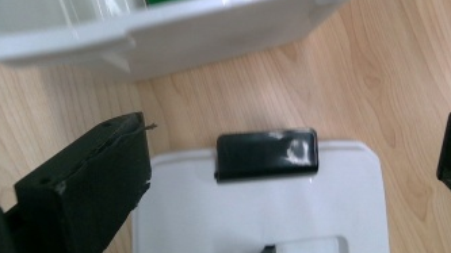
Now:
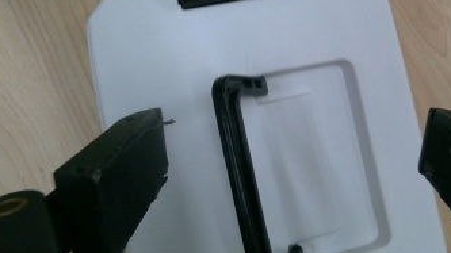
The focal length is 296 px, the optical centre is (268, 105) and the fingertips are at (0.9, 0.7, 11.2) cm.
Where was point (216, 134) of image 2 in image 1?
out of view
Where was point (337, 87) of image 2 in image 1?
out of view
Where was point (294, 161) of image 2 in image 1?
out of view
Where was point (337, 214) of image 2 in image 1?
out of view
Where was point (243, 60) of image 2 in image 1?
[259, 229]
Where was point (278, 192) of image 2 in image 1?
out of view
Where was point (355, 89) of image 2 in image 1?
out of view
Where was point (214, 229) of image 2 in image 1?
out of view
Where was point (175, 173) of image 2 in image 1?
out of view
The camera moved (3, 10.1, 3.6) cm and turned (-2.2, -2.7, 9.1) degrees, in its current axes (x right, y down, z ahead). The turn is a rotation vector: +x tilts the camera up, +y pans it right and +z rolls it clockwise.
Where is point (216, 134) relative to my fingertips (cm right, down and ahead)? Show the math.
In image 1: out of view, so can't triangulate
Depth by eye ~ 16.0 cm
Right of the camera = (x - centre x) * depth / focal length = (216 - 268) * 16.0 / 296 = -2.8 cm
Down from the camera = (y - centre y) * depth / focal length = (134 - 105) * 16.0 / 296 = 1.6 cm
Offset = (right, down, depth) - fingertips = (-2.8, 1.6, 16.0) - (0.9, 0.7, 11.2) = (-3.7, 0.9, 4.8) cm
Between the fingers? no
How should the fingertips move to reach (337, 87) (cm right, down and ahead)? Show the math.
In image 1: out of view, so can't triangulate
Depth by eye ~ 17.6 cm
Right of the camera = (x - centre x) * depth / focal length = (337 - 268) * 17.6 / 296 = 4.1 cm
Down from the camera = (y - centre y) * depth / focal length = (87 - 105) * 17.6 / 296 = -1.1 cm
Offset = (right, down, depth) - fingertips = (4.1, -1.1, 17.6) - (0.9, 0.7, 11.2) = (3.2, -1.8, 6.4) cm
Between the fingers? no
